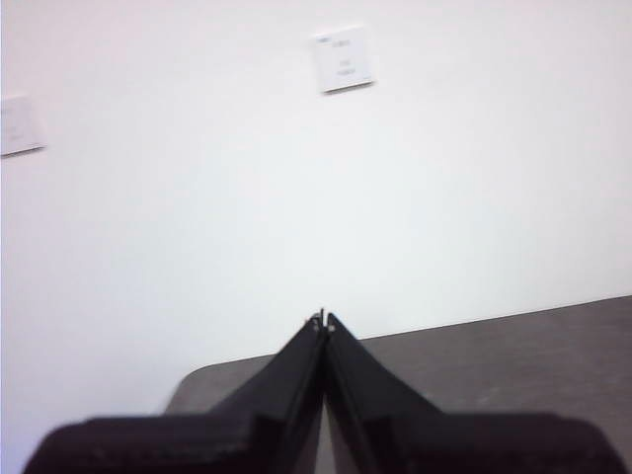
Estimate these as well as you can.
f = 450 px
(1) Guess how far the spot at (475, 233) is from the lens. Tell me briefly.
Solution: It's about 80.2 cm away.
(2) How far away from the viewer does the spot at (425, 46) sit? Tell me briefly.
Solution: The camera is 72.0 cm from the spot at (425, 46).
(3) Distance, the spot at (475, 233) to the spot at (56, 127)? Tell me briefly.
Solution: About 73.8 cm.
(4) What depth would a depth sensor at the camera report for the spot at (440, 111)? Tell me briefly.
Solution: 74.5 cm, roughly.
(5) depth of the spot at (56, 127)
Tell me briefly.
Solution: 75.0 cm, roughly.
